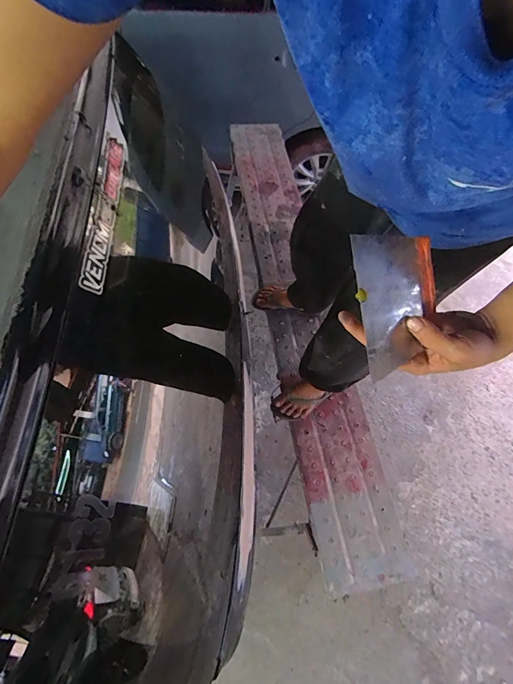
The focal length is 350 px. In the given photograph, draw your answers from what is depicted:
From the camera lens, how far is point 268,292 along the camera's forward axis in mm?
1311

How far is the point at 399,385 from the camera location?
7.487 ft

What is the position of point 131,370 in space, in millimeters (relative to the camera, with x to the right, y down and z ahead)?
(-364, 83, 1021)

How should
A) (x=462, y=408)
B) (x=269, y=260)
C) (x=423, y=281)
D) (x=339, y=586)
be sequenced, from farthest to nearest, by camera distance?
(x=462, y=408), (x=269, y=260), (x=339, y=586), (x=423, y=281)

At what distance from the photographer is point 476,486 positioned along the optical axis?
2.036 m

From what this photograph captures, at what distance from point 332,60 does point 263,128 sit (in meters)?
1.764

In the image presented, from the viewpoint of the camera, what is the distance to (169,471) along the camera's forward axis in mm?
903

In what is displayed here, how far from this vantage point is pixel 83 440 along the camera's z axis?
37.12 inches

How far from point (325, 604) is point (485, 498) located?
3.537 ft

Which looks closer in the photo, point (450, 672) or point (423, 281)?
point (423, 281)

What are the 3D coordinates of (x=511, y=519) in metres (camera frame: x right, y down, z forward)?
(1.420, 0.989, 1.949)

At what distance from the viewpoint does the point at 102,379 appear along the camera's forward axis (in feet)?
3.218

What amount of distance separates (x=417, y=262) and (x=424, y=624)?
2109mm

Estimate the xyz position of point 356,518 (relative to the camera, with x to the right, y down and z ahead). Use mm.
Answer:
(292, 518, 1026)

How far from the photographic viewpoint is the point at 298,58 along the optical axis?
0.239 metres

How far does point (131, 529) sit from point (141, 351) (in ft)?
1.638

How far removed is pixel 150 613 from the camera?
2.554ft

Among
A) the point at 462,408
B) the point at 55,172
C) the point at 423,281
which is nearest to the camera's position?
the point at 423,281

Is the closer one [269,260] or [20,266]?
[20,266]

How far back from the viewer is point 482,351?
0.361 metres

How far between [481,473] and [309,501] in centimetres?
159.0

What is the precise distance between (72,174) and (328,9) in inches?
14.72

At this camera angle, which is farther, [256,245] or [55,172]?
[256,245]
